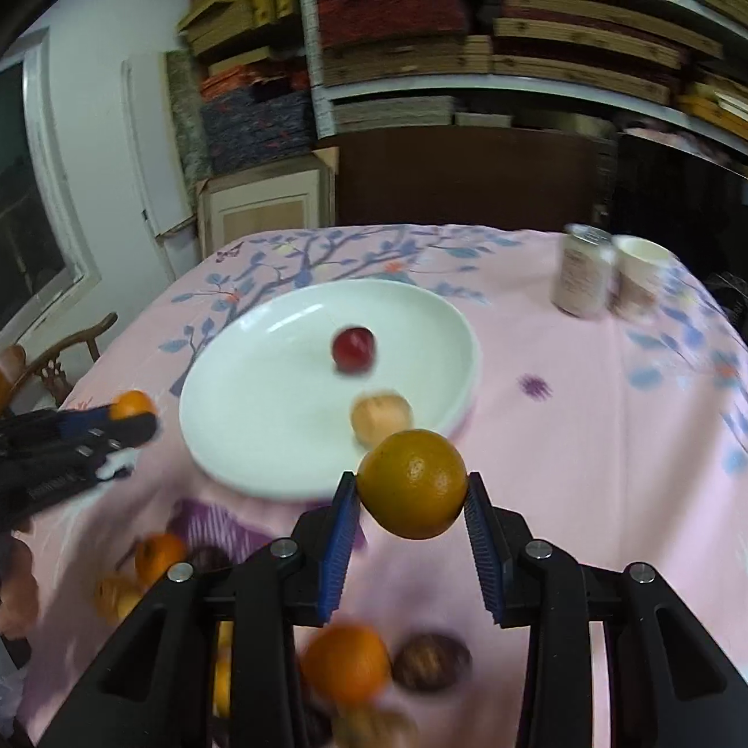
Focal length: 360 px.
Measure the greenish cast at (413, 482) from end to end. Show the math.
Real size ≈ 3.6 cm
Edges: (378, 443), (452, 525)
Size in the image = sqrt((452 - 378)^2 + (525 - 443)^2) = 110 px
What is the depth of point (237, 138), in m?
1.036
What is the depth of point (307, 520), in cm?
9.1
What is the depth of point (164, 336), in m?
0.385
